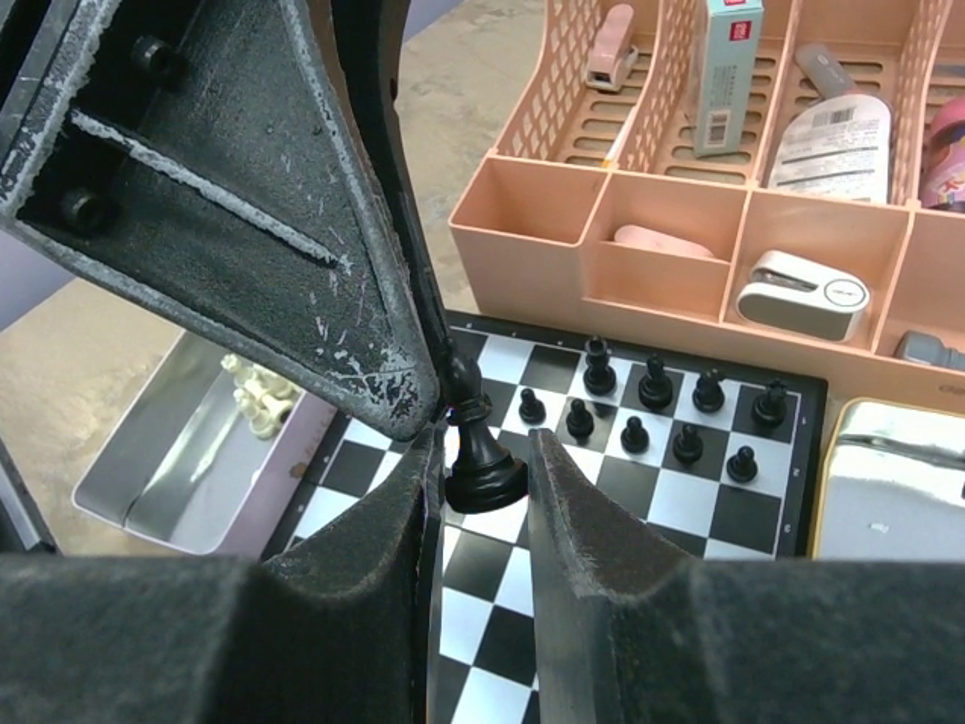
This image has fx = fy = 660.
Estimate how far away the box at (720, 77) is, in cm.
44.7
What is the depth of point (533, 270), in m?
0.40
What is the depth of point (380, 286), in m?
0.12
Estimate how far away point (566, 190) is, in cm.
41.4
